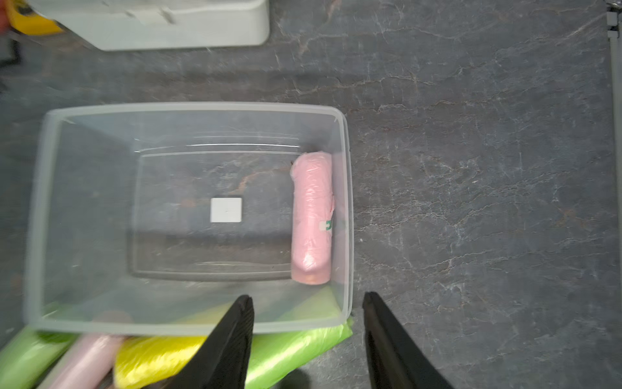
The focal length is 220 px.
1. Depth estimate for the pink roll at (312, 169), please. A rough figure will do.
25 cm.
